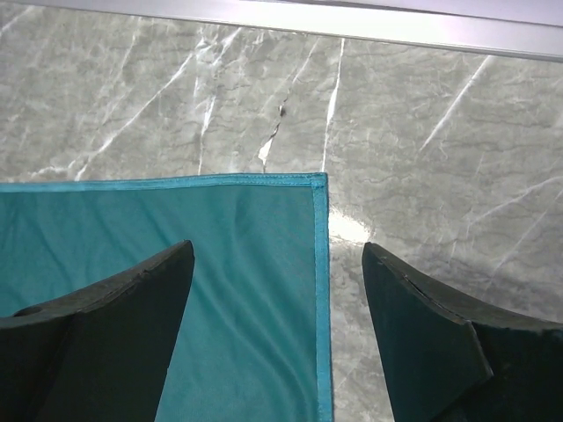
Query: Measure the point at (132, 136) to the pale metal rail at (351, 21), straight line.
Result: 0.201 metres.
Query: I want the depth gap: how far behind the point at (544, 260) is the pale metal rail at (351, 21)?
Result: 0.050 metres.
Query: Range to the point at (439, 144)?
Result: 0.209 metres.
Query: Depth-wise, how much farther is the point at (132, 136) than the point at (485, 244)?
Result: 0.103 metres.
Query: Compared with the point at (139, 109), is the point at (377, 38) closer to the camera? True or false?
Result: True.
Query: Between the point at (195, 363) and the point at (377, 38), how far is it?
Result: 0.265 metres.
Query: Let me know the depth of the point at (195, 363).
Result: 0.258 metres.
